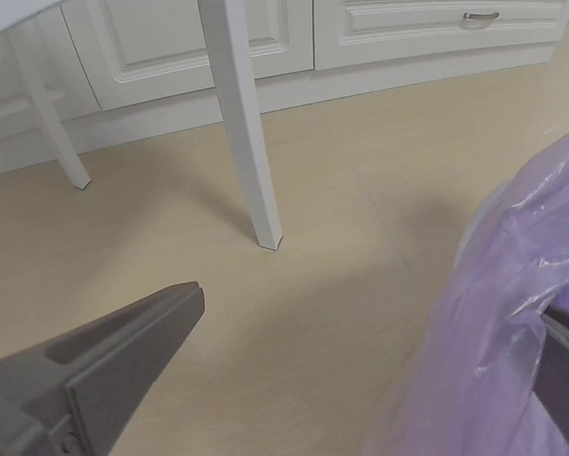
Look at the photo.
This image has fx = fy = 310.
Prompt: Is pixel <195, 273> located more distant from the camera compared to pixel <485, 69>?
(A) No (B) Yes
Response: (A) No

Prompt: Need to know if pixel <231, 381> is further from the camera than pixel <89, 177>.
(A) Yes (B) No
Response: (B) No

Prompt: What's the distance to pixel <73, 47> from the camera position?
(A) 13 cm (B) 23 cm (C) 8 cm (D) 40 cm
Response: (D) 40 cm

